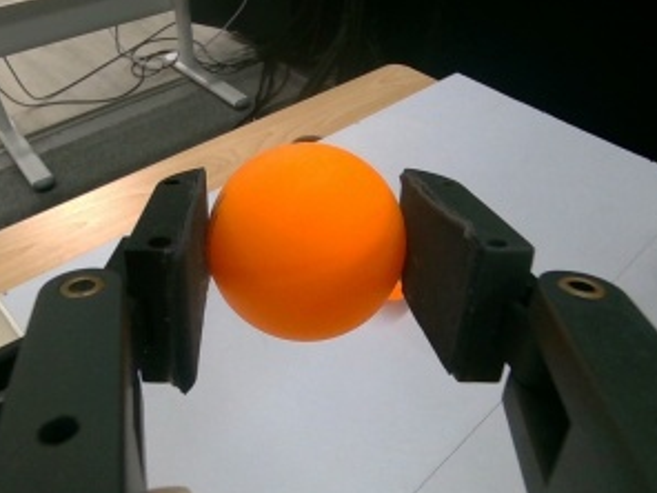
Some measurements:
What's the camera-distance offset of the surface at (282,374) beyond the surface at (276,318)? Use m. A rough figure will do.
around 0.23 metres
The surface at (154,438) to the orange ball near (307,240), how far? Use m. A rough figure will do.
around 0.25 metres
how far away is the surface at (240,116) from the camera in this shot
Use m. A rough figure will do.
around 1.86 metres
